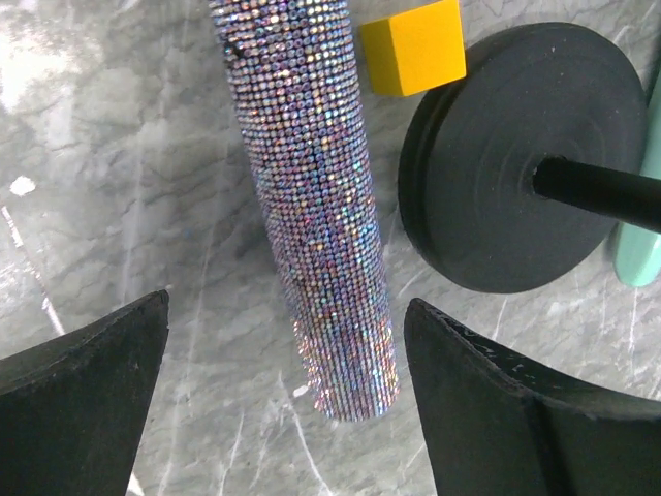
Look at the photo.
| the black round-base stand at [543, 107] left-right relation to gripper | right |
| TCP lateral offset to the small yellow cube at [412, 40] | 0.040 m right |
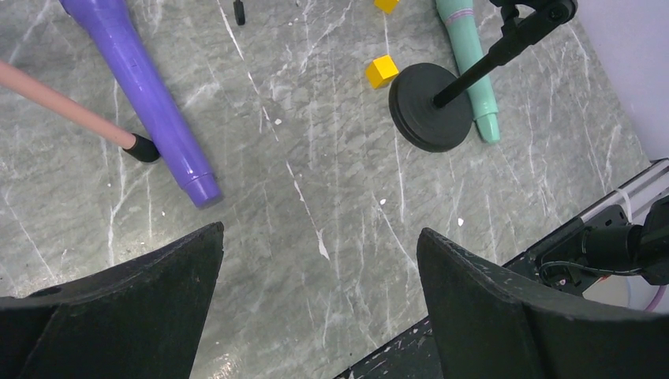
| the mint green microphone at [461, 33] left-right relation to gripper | right |
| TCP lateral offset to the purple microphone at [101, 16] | 0.191 m left |
